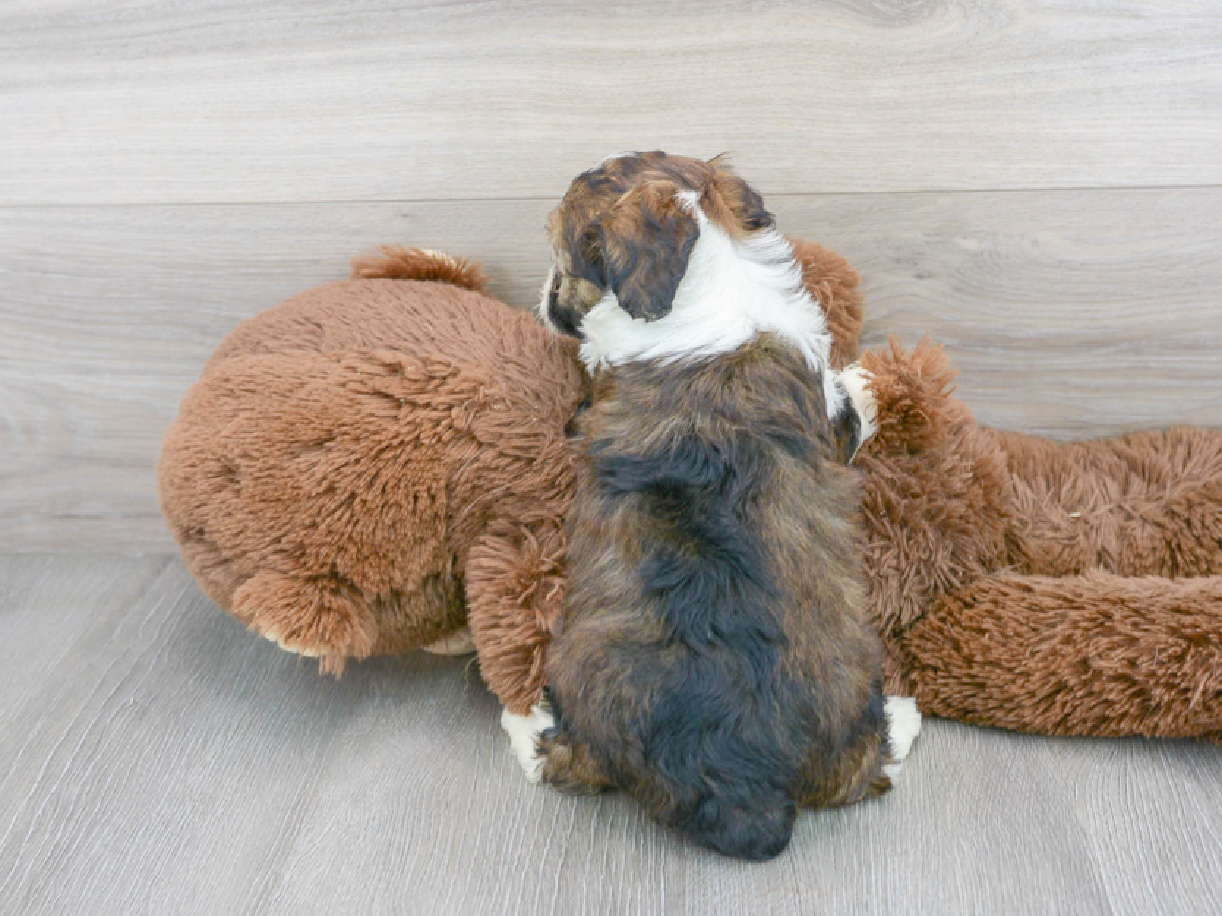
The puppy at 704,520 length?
~0.280 m

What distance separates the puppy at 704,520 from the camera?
~0.555 m

